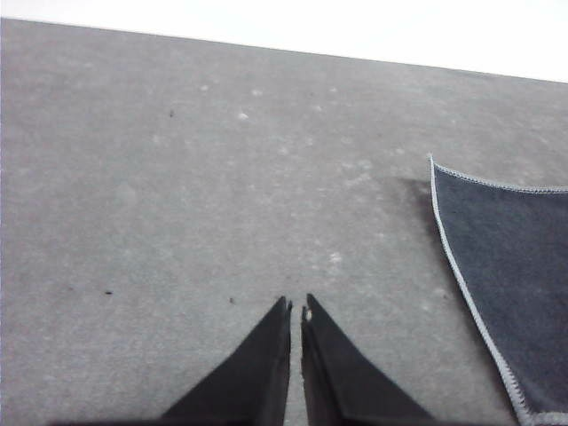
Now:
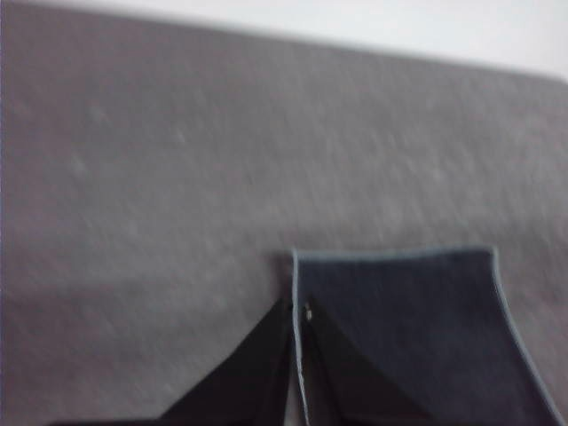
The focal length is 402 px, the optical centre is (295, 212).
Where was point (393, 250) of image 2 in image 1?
[537, 191]
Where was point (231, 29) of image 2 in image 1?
[358, 61]
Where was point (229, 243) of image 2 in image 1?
[365, 167]
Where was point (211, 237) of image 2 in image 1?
[349, 161]
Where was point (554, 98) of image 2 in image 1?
out of view
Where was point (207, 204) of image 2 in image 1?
[344, 143]
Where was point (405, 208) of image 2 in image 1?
[544, 166]
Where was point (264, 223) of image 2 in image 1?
[396, 159]
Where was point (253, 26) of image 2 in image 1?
[377, 57]
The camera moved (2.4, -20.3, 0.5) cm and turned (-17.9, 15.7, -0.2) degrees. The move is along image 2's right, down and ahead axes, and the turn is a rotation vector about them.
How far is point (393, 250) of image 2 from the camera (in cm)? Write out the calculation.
In image 1: (537, 191)
Lens distortion: small
Without the rotation = (537, 191) rotated by (17.9, -15.7, 0.2) degrees = (415, 69)
Parallax in y = 69 - 250 = -181 px
Pixels from centre = 69 - 212 = -143 px
Depth = (focal length * move down - pixels from centre * move ahead) / parallax = (402 * (-20.3) - (-143) * 0.5) / (-181) = (-8160.6 - (-71.5)) / (-181) = -8089.1 / (-181) = 44.7 cm
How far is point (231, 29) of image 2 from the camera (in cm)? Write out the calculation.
In image 1: (358, 61)
Lens distortion: small
Without the rotation = (358, 61) rotated by (17.9, -15.7, 0.2) degrees = (248, -106)
Parallax in y = -106 - 29 = -135 px
Pixels from centre = -106 - 212 = -318 px
Depth = (focal length * move down - pixels from centre * move ahead) / parallax = (402 * (-20.3) - (-318) * 0.5) / (-135) = (-8160.6 - (-159)) / (-135) = -8001.6 / (-135) = 59.3 cm
